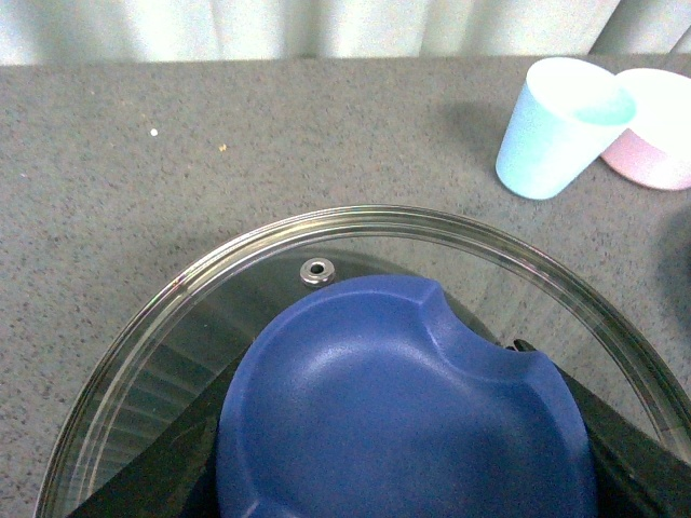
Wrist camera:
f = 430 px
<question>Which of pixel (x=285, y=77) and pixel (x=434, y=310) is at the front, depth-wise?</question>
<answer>Pixel (x=434, y=310).</answer>
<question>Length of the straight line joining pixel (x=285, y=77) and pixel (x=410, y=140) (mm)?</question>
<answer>Approximately 133 mm.</answer>
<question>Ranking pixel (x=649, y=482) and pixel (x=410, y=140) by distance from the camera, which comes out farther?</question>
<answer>Pixel (x=410, y=140).</answer>
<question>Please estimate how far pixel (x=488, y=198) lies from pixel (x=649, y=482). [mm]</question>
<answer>Approximately 297 mm.</answer>
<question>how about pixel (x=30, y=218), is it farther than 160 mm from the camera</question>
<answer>Yes.</answer>
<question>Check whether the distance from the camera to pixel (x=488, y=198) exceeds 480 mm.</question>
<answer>No.</answer>
